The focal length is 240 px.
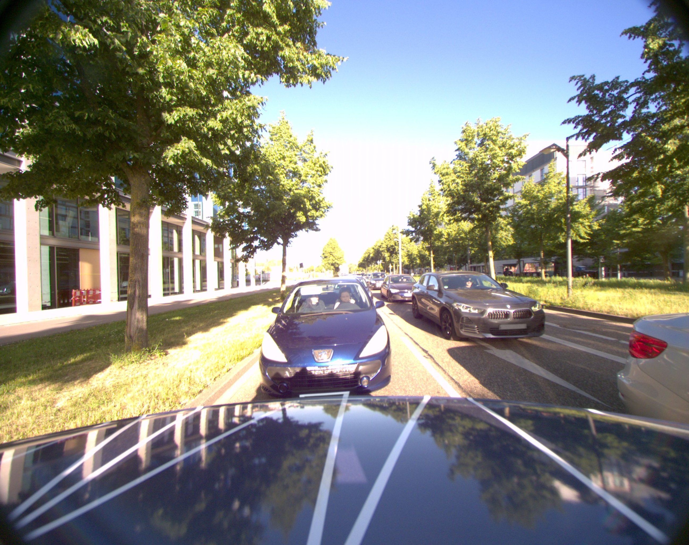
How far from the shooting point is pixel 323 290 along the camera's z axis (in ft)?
14.4

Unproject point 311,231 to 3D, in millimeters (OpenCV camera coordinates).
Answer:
(-2423, -3075, 17004)

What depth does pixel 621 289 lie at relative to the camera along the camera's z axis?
1508 centimetres

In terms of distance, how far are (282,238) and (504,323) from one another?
12196 mm

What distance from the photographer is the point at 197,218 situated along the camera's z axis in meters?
23.9

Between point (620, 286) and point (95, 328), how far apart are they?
1076 inches

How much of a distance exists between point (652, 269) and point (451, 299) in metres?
66.5

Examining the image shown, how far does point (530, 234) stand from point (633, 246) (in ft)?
32.5

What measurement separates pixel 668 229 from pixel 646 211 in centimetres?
933

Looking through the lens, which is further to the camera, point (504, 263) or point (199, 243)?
point (504, 263)

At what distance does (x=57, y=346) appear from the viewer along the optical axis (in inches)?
247

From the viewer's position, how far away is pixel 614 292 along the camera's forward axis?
12955mm

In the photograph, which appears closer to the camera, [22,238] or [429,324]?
[429,324]

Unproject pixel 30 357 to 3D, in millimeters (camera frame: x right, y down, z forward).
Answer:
(-6823, 1779, 5230)

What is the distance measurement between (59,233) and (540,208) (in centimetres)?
3659

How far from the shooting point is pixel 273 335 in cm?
337

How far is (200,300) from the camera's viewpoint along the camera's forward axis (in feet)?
57.0

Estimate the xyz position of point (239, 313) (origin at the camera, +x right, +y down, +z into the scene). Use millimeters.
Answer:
(-4663, 1684, 10577)

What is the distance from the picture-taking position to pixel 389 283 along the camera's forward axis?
42.4 feet

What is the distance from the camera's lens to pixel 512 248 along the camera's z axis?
42316mm

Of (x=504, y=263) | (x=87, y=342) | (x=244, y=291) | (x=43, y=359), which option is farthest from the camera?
(x=504, y=263)

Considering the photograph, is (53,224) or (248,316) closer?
(248,316)

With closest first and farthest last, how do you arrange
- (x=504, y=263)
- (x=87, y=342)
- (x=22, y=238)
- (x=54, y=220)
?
(x=87, y=342) < (x=22, y=238) < (x=54, y=220) < (x=504, y=263)
